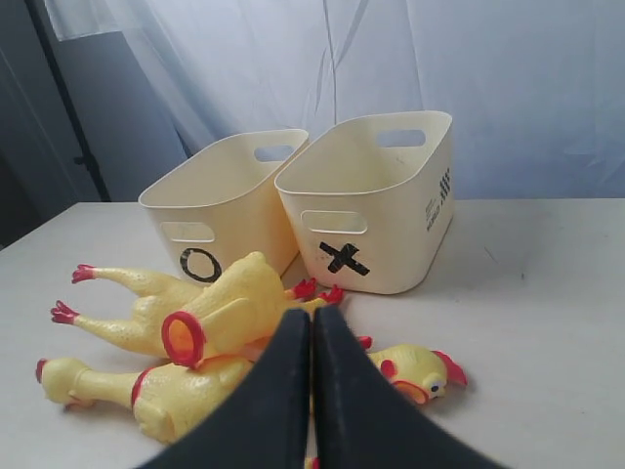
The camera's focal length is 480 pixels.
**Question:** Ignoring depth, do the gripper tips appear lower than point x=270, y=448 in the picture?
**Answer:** No.

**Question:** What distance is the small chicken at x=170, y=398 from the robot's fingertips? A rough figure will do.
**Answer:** Approx. 0.35 m.

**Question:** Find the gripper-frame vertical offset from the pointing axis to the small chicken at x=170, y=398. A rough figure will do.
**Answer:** 0.22 m down.

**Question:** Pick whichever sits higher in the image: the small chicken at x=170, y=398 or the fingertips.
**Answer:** The fingertips.

